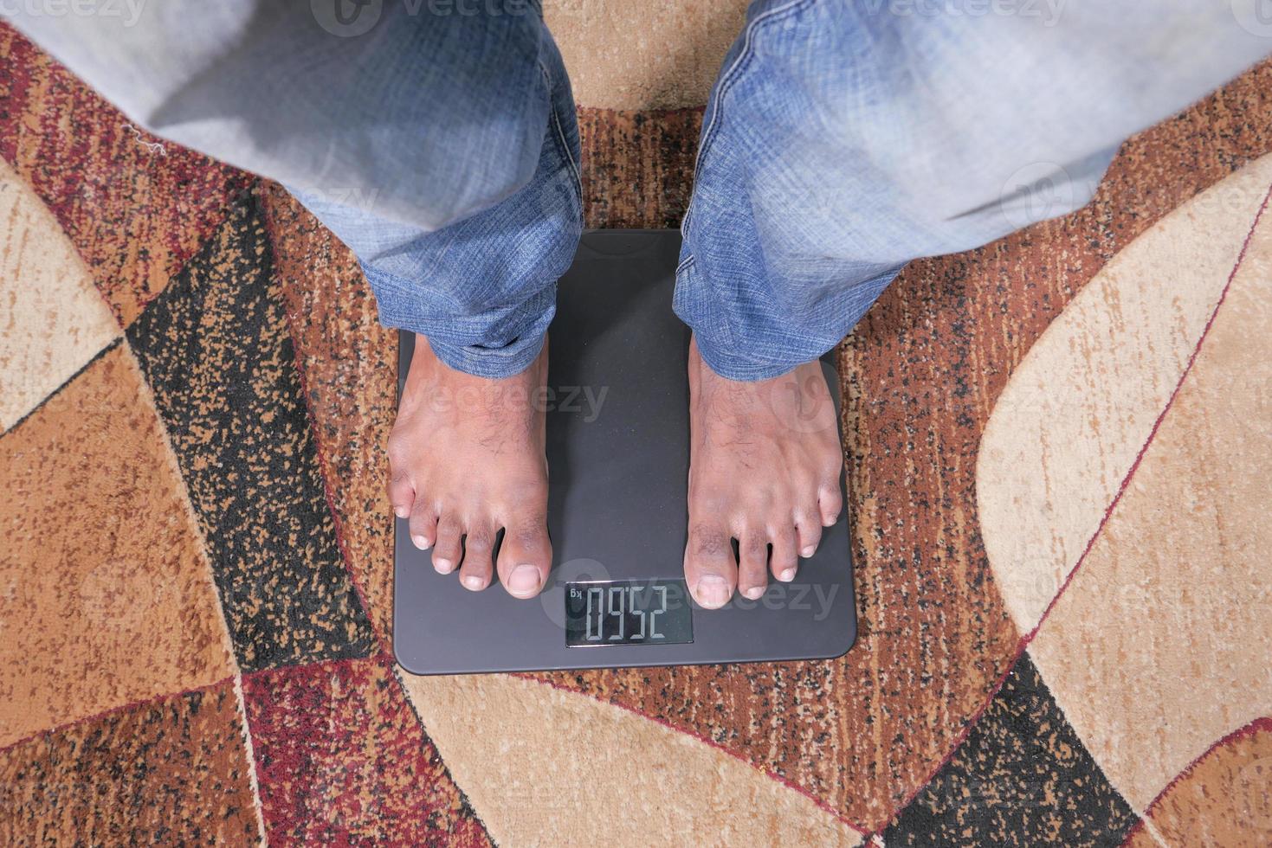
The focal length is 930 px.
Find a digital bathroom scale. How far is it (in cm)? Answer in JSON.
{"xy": [618, 509], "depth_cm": 61.0}
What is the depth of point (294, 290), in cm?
68.5
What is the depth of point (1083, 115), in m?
0.312
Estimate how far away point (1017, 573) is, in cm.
65.6
